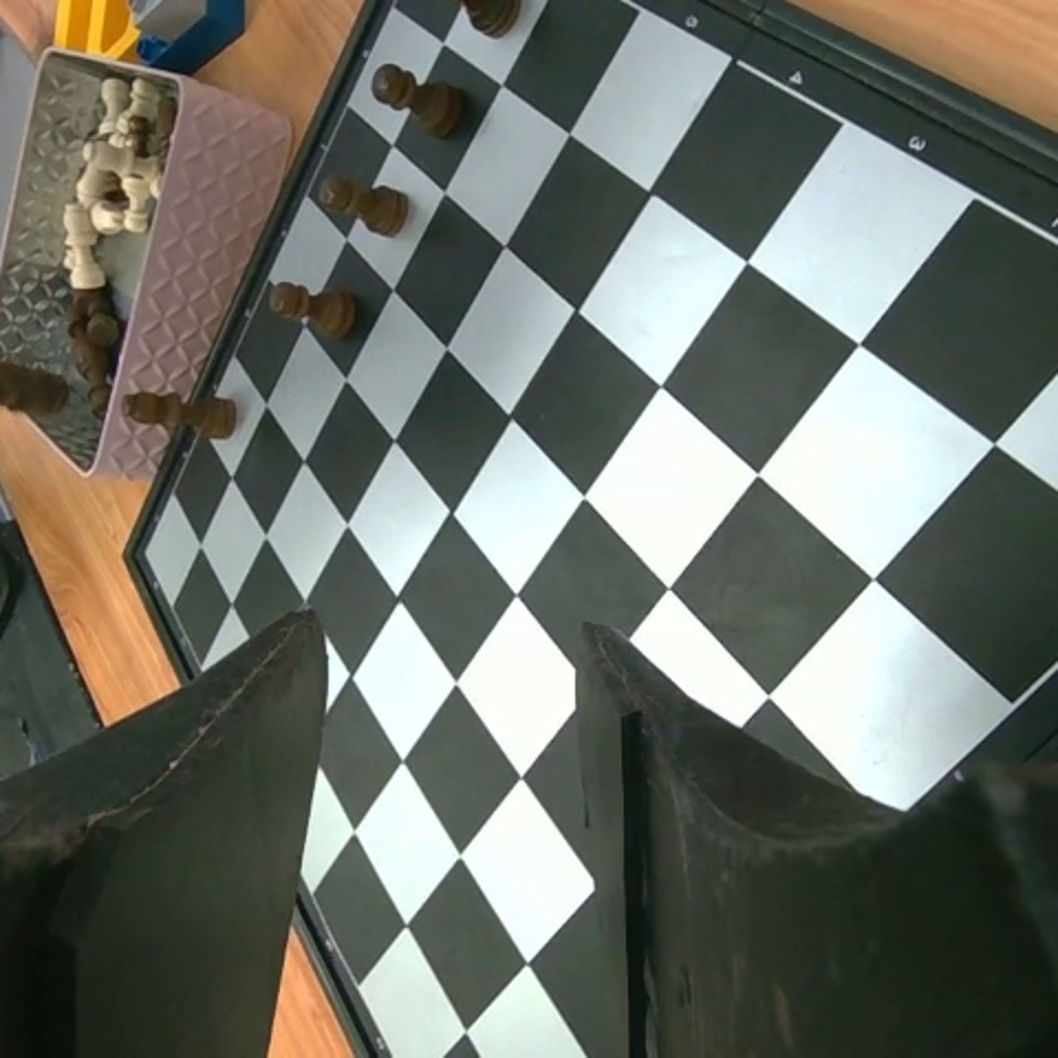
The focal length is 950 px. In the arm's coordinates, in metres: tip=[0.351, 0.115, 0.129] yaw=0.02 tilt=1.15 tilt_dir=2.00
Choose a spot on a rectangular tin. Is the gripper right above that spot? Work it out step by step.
Rectangular tin: pixel (201, 221)
Spot straight below the gripper: (733, 634)
Offset right in the image ~ -0.228 m
Offset up in the image ~ 0.167 m
Image right, in the arm's axes = (cos(yaw), sin(yaw)) = (cos(0.02), sin(0.02)) = (1.000, 0.020)
Image up, in the arm's axes = (-sin(yaw), cos(yaw)) = (-0.020, 1.000)
Move = offset right * image right + offset up * image up = -0.228 * (1.000, 0.020) + 0.167 * (-0.020, 1.000) = (-0.231, 0.162) m
Target = tip + move = (0.351, 0.115) + (-0.231, 0.162) = (0.120, 0.277) m
Length of the move = sqrt((-0.231)**2 + 0.162**2) = 0.282 m
Lined up (within 0.02 m)? 0.282 >= 0.02, so no
